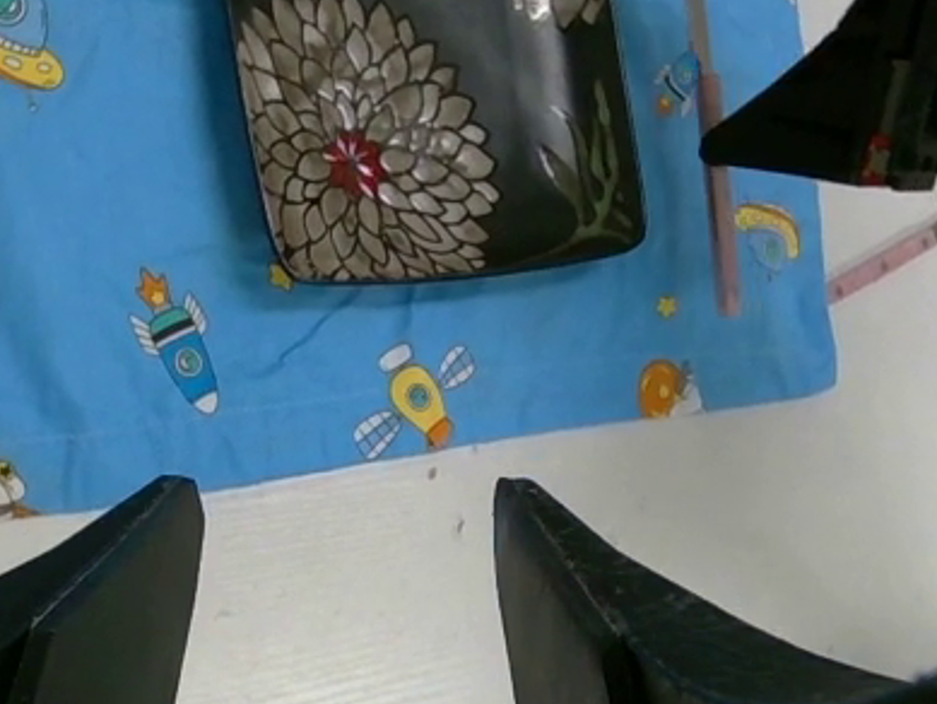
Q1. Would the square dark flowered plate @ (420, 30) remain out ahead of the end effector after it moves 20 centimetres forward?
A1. yes

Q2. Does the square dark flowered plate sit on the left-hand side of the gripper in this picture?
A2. no

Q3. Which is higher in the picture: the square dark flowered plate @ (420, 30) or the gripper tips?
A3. the square dark flowered plate @ (420, 30)

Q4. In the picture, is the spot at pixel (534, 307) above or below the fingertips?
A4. above

